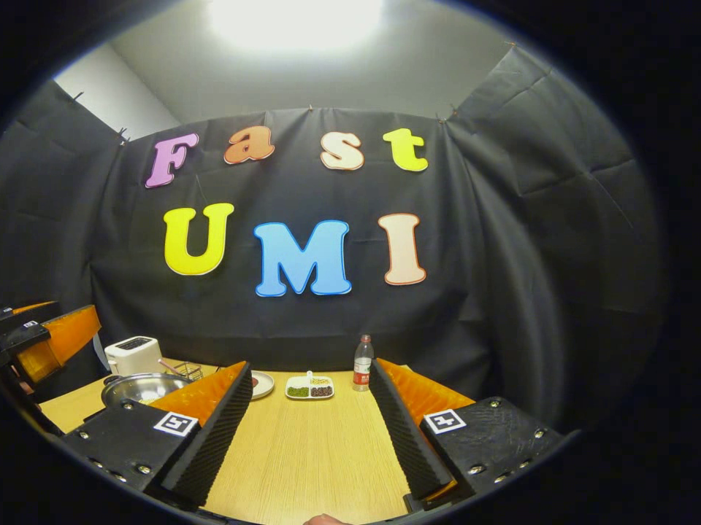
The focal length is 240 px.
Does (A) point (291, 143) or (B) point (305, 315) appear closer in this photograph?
(B) point (305, 315)

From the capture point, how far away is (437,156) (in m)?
1.00

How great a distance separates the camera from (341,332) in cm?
83.4

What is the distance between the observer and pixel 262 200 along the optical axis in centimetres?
85.4

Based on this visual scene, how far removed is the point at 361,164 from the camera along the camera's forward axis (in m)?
0.95

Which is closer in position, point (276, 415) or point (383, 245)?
point (276, 415)

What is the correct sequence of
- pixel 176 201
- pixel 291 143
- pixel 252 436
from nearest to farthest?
pixel 252 436
pixel 176 201
pixel 291 143

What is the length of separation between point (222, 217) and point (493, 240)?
1057 mm

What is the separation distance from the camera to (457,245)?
911mm

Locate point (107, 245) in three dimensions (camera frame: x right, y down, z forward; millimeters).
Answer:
(-1030, -99, 602)

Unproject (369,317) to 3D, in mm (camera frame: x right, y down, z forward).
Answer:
(76, 230, 853)

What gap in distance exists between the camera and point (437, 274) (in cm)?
89.7

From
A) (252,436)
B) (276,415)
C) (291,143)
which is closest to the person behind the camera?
(252,436)

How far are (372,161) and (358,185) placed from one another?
166mm

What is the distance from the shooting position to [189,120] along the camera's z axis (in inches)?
69.88

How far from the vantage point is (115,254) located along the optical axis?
624 millimetres

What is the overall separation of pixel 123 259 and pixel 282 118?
108.9cm

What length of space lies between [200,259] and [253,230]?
0.25 meters

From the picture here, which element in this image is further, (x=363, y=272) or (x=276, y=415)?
(x=363, y=272)

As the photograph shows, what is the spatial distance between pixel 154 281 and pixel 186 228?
0.29m

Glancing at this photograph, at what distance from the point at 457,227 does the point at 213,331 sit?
1.09m

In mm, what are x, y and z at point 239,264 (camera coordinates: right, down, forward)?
(-409, 6, 805)

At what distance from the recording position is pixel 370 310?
2.809 feet
